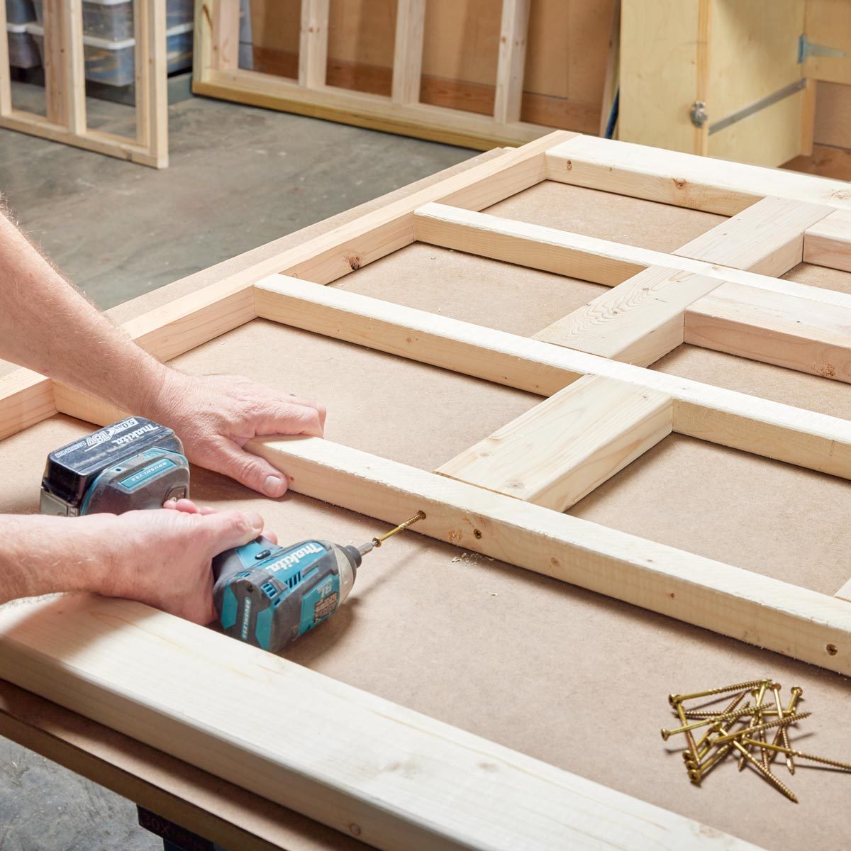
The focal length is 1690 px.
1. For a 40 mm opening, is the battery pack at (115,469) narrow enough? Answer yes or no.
no
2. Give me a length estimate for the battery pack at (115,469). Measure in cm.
approximately 10.6 cm
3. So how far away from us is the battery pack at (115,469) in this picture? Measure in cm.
approximately 123.3 cm
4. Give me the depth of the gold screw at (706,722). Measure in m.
approximately 1.122 m
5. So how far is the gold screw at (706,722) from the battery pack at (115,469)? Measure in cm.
approximately 45.8 cm
